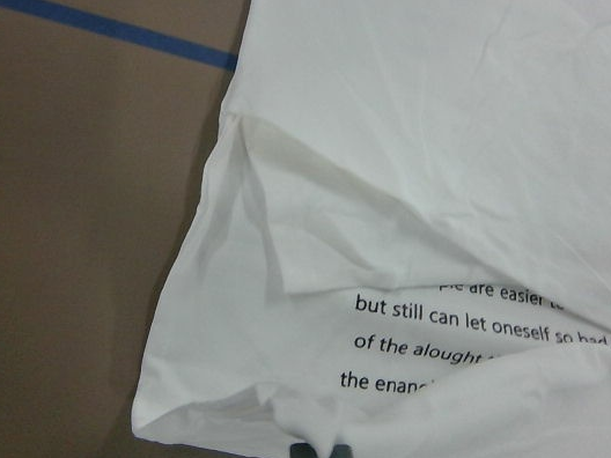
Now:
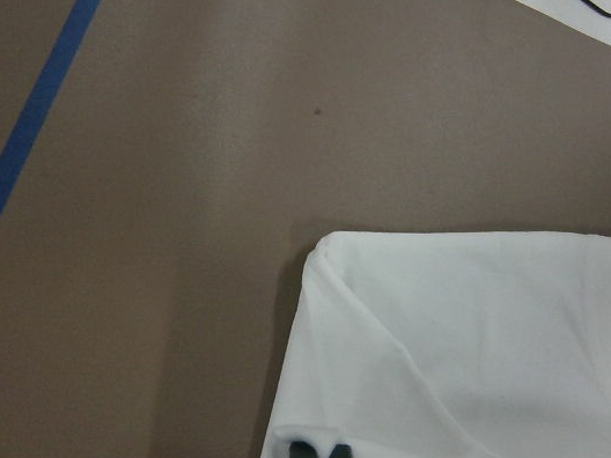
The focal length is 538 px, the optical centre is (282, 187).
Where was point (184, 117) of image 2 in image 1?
out of view
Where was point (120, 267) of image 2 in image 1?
out of view
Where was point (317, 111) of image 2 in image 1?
out of view
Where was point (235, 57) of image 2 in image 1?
out of view
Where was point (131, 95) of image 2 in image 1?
out of view
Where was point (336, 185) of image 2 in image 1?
out of view
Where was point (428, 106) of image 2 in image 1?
out of view
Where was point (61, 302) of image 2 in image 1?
out of view
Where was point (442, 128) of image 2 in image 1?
out of view
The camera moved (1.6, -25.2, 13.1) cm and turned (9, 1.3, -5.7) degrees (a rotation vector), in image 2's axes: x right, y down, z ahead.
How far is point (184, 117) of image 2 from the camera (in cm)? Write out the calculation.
Same point in image 1: out of view, so can't triangulate
Depth by eye ≈ 25.1 cm
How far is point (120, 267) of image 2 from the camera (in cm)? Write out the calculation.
Same point in image 1: out of view, so can't triangulate
Depth by eye ≈ 22.8 cm
